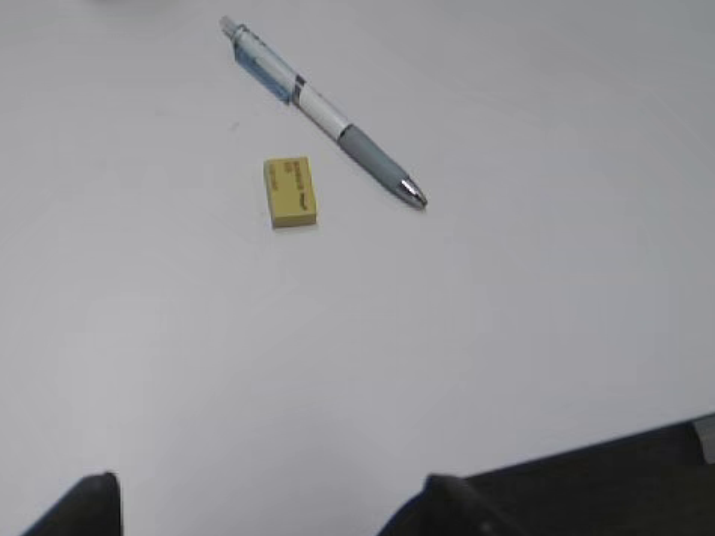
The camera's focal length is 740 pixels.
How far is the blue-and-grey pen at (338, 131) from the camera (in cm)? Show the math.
Actual size: about 14.8 cm
Endpoints: (221, 25), (423, 208)
Size in pixels = sqrt((423 - 221)^2 + (208 - 25)^2) = 273 px
Distance = focal length * actual size / size in pixels = 740 * 14.8 / 273 = 40.1 cm
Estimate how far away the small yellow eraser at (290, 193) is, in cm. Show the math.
Actual size: about 3.4 cm
Endpoints: (285, 158), (296, 227)
Size in pixels = sqrt((296 - 285)^2 + (227 - 158)^2) = 70 px
Distance = focal length * actual size / size in pixels = 740 * 3.4 / 70 = 35.9 cm
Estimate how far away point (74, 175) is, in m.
0.36
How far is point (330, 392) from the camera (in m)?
0.33
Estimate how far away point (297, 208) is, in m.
0.35
